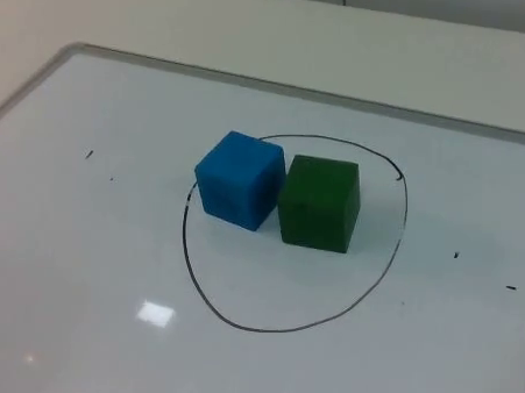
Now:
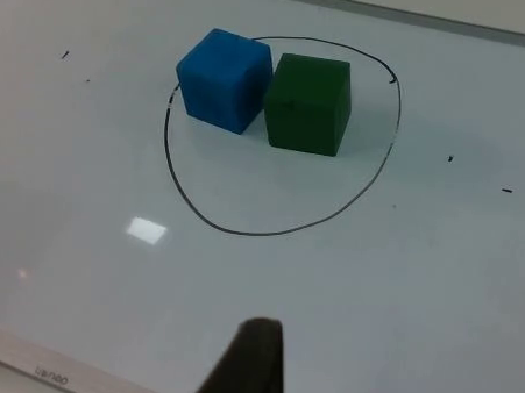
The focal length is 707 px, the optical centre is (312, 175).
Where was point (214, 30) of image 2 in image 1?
[231, 133]
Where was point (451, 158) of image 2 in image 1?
[456, 255]
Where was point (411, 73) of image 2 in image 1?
[417, 170]
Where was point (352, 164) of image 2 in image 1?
[361, 260]
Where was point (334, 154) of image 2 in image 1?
[344, 250]
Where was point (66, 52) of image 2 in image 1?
[91, 152]
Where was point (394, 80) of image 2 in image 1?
[400, 177]
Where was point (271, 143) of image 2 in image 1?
[284, 240]
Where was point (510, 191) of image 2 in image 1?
[514, 288]
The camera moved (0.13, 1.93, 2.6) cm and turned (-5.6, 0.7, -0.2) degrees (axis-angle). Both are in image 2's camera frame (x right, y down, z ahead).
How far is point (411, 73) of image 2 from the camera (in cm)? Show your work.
Same point in image 1: (417, 170)
Lens distortion: small
With the camera's turn undone = (417, 170) rotated by (5.6, -0.7, 0.2) degrees = (409, 101)
Disparity in y = 101 - 73 = 28 px
Pixels from centre = 101 - 175 = -74 px
Depth = (focal length * move down - pixels from centre * move ahead) / disparity = (707 * 1.93 - (-74) * 2.6) / 28 = (1364.51 - (-192.4)) / 28 = 1556.91 / 28 = 55.6 cm
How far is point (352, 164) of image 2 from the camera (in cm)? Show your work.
Same point in image 1: (361, 260)
Lens distortion: small
With the camera's turn undone = (361, 260) rotated by (5.6, -0.7, 0.2) degrees = (352, 191)
Disparity in y = 191 - 164 = 27 px
Pixels from centre = 191 - 175 = 16 px
Depth = (focal length * move down - pixels from centre * move ahead) / disparity = (707 * 1.93 - 16 * 2.6) / 27 = (1364.51 - 41.6) / 27 = 1322.91 / 27 = 49.0 cm
